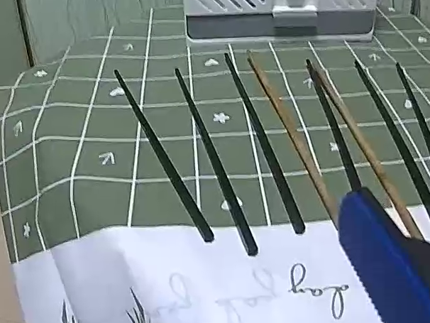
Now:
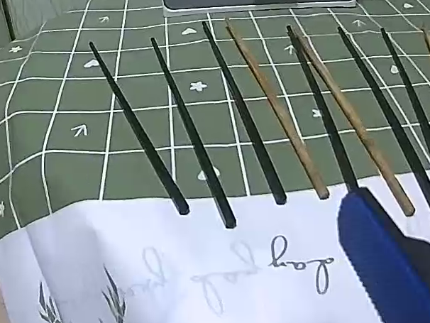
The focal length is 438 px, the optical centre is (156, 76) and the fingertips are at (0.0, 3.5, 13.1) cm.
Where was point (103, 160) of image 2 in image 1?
[131, 188]
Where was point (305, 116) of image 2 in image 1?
[323, 149]
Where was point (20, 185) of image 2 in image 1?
[47, 208]
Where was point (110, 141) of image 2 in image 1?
[137, 169]
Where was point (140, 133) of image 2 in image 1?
[165, 163]
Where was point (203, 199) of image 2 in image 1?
[226, 228]
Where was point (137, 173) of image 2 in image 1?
[164, 202]
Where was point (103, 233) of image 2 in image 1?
[130, 257]
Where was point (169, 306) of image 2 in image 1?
out of view
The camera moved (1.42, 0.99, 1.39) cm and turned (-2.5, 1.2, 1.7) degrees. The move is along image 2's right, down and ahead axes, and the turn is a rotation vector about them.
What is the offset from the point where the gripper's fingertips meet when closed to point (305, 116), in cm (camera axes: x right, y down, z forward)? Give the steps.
Same point in image 1: (323, 149)
Lens distortion: too large to triangulate
Depth ≈ 33.7 cm
Right of the camera ≈ 12.0 cm
Down from the camera ≈ 3.2 cm
Offset = (right, down, depth) - fingertips = (12.0, 3.2, 33.7) - (0.0, 3.5, 13.1) = (12.0, -0.3, 20.6) cm
If I closed now, would that point be between the fingertips? no
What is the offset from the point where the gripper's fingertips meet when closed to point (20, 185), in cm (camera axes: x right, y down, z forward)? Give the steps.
Same point in image 1: (47, 208)
Lens distortion: too large to triangulate
Depth ≈ 32.7 cm
Right of the camera ≈ -10.8 cm
Down from the camera ≈ 8.7 cm
Offset = (right, down, depth) - fingertips = (-10.8, 8.7, 32.7) - (0.0, 3.5, 13.1) = (-10.8, 5.2, 19.6) cm
If I closed now, would that point be between the fingertips? no
